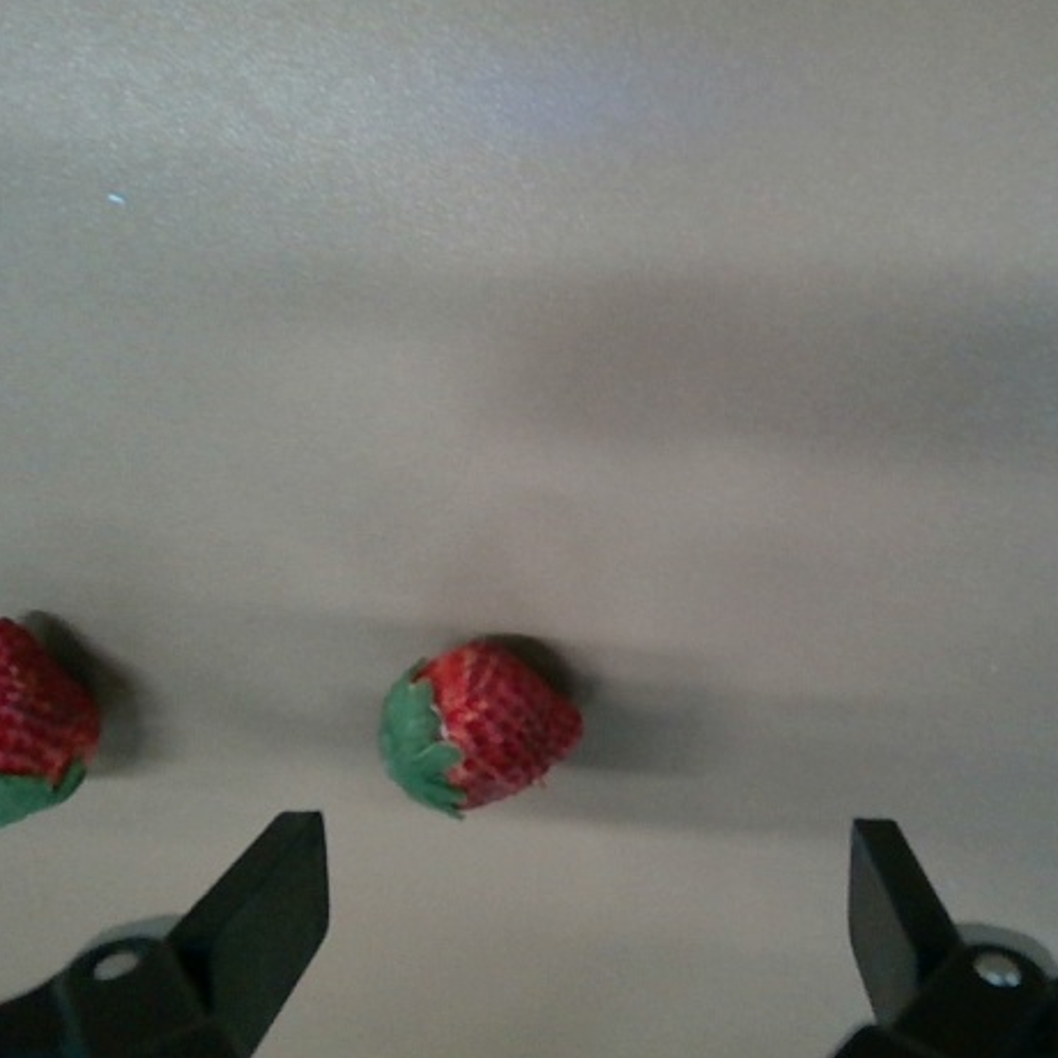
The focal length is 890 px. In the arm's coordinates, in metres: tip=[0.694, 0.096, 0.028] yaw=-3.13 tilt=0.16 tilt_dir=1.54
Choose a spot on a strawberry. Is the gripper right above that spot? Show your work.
Strawberry: pixel (3, 721)
Where the gripper would land: (606, 747)
Error right in the picture ≈ -0.113 m
Error up in the picture ≈ 0.019 m
Picture right, in the arm's axes = (cos(yaw), sin(yaw)) = (cos(-3.13), sin(-3.13)) = (-1.000, -0.012)
Picture up, in the arm's axes = (-sin(yaw), cos(yaw)) = (0.012, -1.000)
Move = error right × picture right + error up × picture up = -0.113 × (-1.000, -0.012) + 0.019 × (0.012, -1.000) = (0.113, -0.018) m
Goal = tip + move = (0.694, 0.096) + (0.113, -0.018) = (0.807, 0.078) m
Distance to move = √(0.113² + (-0.018)²) = 0.114 m
Lined up (within 0.02 m)? 0.114 ≥ 0.02, so no
